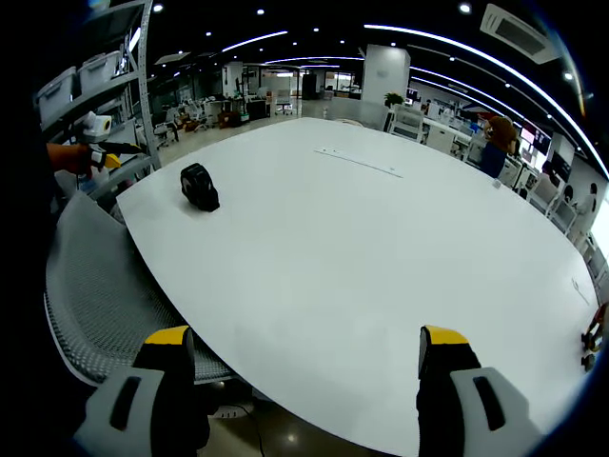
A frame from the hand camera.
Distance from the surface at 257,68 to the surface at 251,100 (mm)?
~1442 mm
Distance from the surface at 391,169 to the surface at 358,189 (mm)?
~201 mm
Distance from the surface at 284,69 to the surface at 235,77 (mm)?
~1525 mm
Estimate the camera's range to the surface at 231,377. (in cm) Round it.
~17 cm
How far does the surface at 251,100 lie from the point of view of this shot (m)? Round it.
~4.16 m
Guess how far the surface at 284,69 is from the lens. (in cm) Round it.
~460 cm
